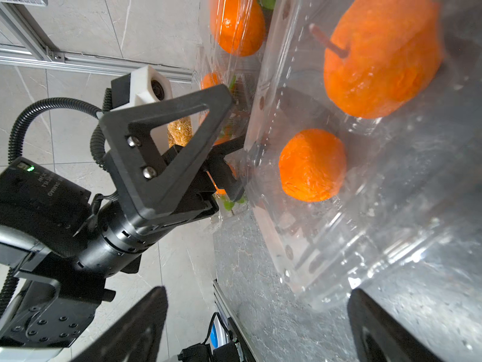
In this image, how far are the gripper's fingertips from the container at 452,163 (inches)?
Answer:
4.7
how far up or down should you move the gripper, in its own frame, to line up on the orange at 313,160 (inches)? Count up as positive.
Answer:
+1.4
Compute the lateral displacement of the orange at 313,160 from the center of the fingertips. Answer in inches. Use signs: + is right.
Answer:
+1.5
What forward distance along the approach axis separates the fingertips from the orange at 313,160 (inches)?
Answer:
3.0
